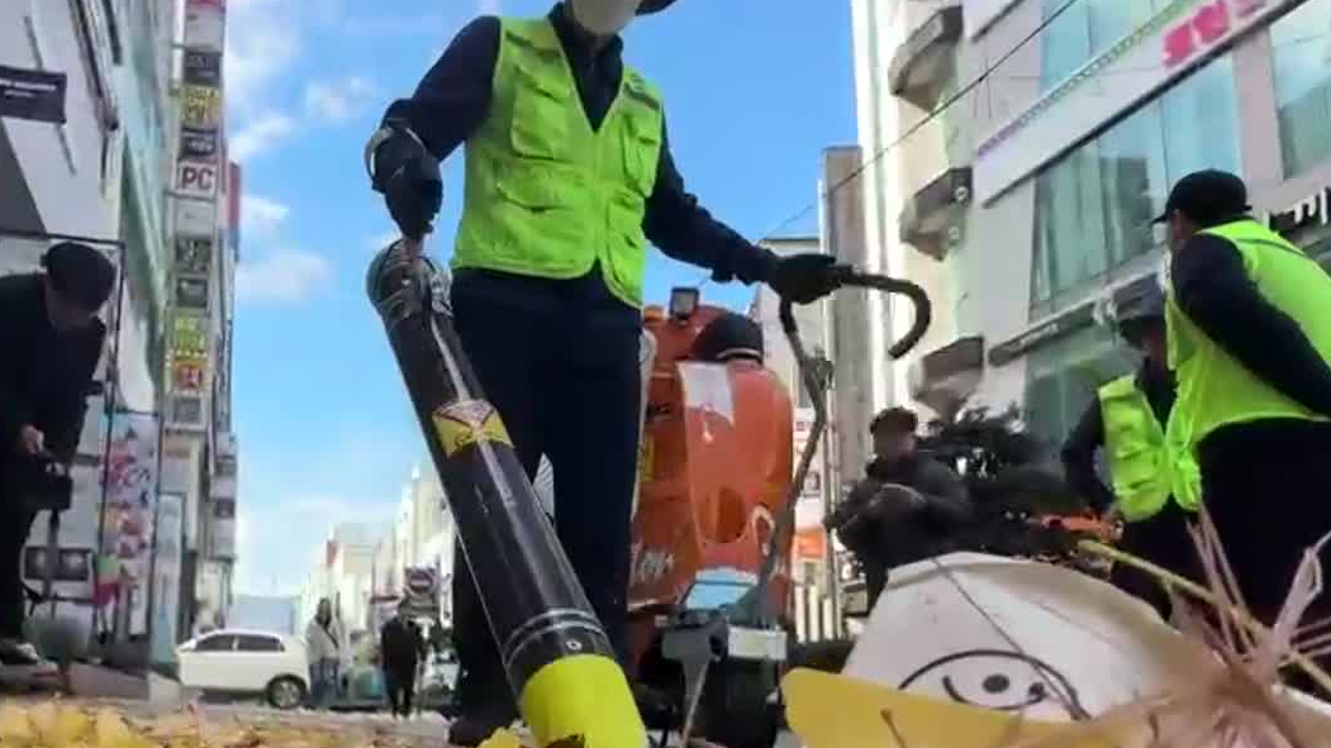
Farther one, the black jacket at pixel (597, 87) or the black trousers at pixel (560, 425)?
black trousers

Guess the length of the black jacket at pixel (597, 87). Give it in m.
0.64

